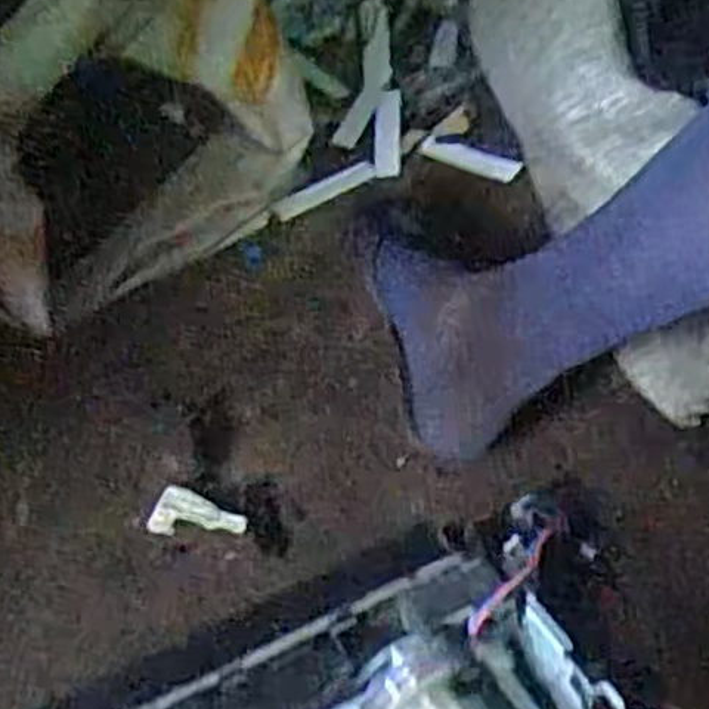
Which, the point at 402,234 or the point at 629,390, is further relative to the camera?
the point at 402,234

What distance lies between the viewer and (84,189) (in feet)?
3.023

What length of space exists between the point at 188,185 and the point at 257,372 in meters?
0.219

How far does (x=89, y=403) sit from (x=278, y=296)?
7.37 inches

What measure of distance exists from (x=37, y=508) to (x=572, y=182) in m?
0.499

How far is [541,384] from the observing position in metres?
0.755

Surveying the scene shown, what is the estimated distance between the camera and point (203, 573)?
72.6 cm

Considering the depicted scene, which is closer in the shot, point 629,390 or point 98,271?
point 629,390

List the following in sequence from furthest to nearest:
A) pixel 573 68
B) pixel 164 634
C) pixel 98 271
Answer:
pixel 98 271 > pixel 573 68 > pixel 164 634

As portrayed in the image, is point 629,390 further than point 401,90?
No

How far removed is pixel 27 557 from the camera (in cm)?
74.8

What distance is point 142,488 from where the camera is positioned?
2.525ft

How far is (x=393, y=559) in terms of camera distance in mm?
726

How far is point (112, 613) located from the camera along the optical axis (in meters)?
0.719

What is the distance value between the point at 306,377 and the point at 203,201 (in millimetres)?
226

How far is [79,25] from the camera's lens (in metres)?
0.867

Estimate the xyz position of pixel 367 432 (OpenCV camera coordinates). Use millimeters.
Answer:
(10, 61, 791)

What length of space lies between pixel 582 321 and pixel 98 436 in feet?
1.251

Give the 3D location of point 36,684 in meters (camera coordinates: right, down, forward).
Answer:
(-0.223, 0.232, 0.692)

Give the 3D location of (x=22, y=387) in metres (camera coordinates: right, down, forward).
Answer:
(-0.269, 0.027, 0.809)

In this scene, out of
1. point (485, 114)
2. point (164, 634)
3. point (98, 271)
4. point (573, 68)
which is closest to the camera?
point (164, 634)

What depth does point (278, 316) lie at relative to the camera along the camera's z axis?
86.5 cm

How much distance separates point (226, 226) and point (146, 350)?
0.174 meters
